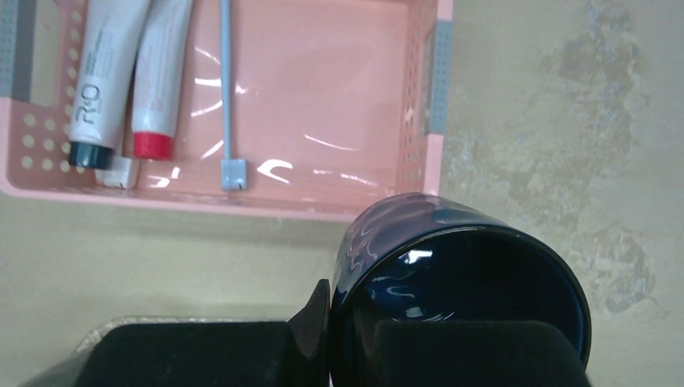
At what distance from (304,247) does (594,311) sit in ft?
0.94

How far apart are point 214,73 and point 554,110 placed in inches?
12.58

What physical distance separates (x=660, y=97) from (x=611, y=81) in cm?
5.2

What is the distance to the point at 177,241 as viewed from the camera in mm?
314

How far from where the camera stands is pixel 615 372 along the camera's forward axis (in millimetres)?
337

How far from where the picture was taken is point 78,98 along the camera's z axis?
10.51 inches

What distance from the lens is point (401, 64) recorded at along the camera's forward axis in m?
0.32

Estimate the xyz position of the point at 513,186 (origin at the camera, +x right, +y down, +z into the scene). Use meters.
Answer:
(0.157, -0.011, 0.331)

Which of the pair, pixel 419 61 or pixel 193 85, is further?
pixel 193 85

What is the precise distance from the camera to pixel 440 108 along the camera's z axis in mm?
240

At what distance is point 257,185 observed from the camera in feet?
1.03

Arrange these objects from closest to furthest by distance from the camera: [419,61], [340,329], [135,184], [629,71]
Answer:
[340,329] → [419,61] → [135,184] → [629,71]

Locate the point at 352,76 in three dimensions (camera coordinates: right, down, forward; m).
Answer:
(0.004, -0.111, 0.320)

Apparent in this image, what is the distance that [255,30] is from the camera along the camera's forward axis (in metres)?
0.31

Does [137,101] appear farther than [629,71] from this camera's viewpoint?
No

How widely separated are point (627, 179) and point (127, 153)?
0.47m

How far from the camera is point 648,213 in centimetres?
33.8

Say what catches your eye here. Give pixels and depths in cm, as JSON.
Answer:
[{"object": "blue mug", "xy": [403, 234], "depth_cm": 11.5}, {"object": "red cap", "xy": [153, 146], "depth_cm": 28.3}, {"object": "dark cap", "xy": [91, 156], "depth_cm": 26.9}]
